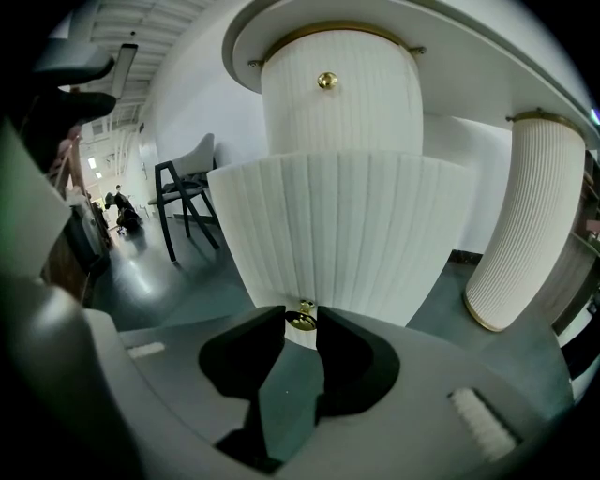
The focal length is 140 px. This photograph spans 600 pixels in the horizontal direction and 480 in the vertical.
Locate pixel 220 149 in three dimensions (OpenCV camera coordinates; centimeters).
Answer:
(-62.4, -68.0, 88.1)

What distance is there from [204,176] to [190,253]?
55.3cm

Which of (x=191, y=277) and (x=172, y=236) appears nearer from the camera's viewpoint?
(x=191, y=277)

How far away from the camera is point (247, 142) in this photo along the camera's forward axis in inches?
30.69

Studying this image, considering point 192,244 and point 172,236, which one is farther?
point 172,236

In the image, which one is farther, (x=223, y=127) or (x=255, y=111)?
(x=223, y=127)

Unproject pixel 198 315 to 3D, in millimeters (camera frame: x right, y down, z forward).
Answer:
(-444, 324, 477)

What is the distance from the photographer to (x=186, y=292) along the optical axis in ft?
1.887

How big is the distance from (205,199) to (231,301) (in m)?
0.962

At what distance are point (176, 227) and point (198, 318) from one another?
146.4 cm

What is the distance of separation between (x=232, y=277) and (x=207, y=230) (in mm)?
400

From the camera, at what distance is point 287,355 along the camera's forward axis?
387 mm

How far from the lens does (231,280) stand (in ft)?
2.116

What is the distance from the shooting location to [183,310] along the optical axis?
48.7 centimetres

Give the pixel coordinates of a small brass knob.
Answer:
(303,319)

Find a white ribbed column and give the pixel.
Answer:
[525, 225]

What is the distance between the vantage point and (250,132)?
0.735 metres

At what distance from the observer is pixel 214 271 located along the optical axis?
70.3 cm

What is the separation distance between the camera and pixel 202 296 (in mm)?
558
